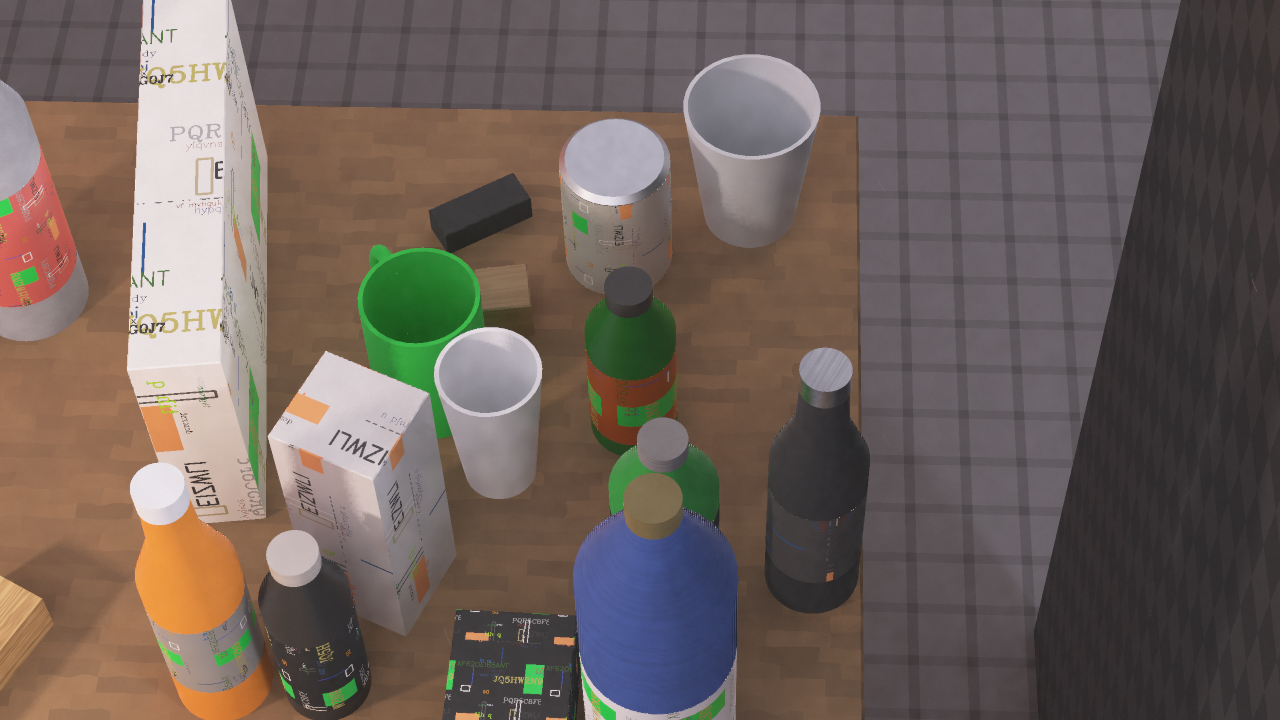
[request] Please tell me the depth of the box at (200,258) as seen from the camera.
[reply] 1.50 m
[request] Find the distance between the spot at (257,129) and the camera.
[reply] 1.73 m
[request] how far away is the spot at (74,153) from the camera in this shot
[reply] 1.78 m
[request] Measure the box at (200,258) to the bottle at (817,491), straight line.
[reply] 0.40 m
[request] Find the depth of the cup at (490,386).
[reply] 1.59 m
